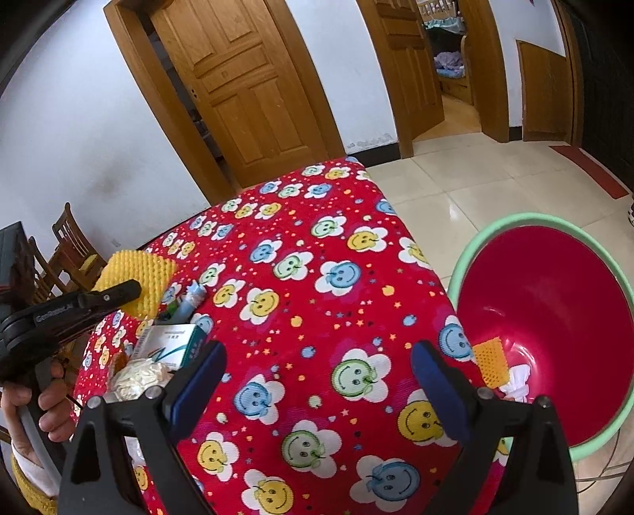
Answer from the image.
- Which is nearer in depth, the spot at pixel [291, 458] or the spot at pixel [339, 256]?
- The spot at pixel [291, 458]
- Camera distance of the spot at pixel [120, 235]? Use mm.
- 1596 millimeters
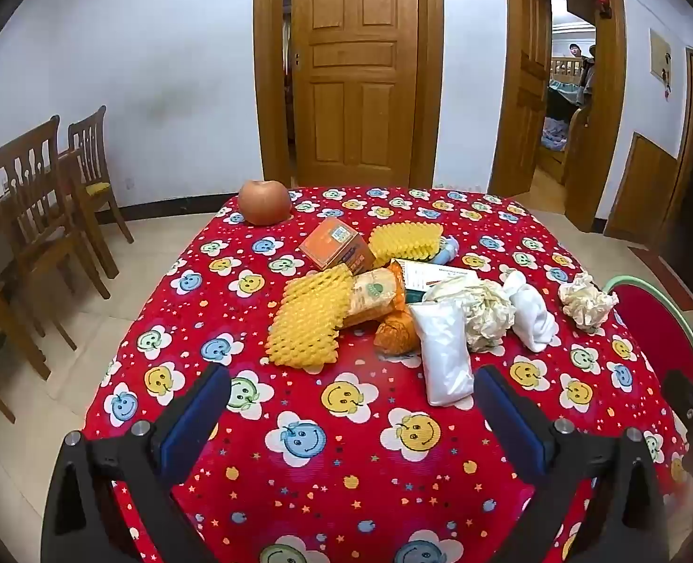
- Which is nearer in depth, the spot at pixel [550, 124] or the spot at pixel [474, 301]?
- The spot at pixel [474, 301]
- Camera distance of the spot at pixel [417, 162]? Use mm.
- 1540 millimeters
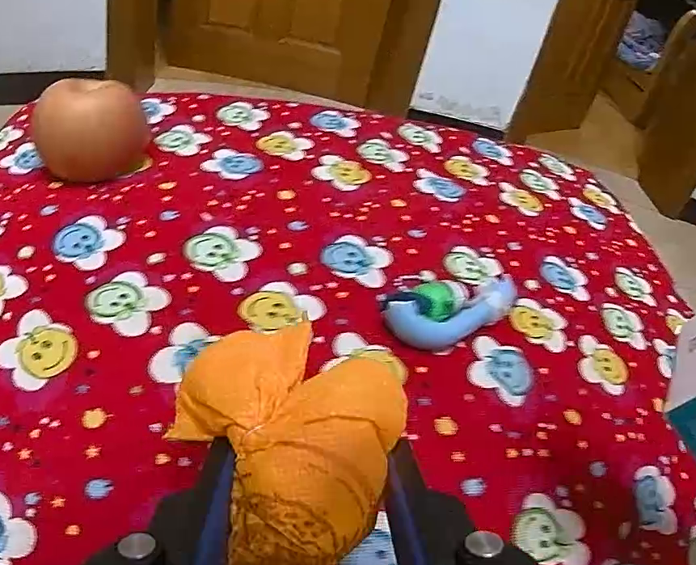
- Which is nearer in depth, the spot at pixel [213, 466] or the spot at pixel [410, 189]?
- The spot at pixel [213, 466]
- Camera distance of the spot at pixel [203, 305]? Use mm.
- 223 millimeters
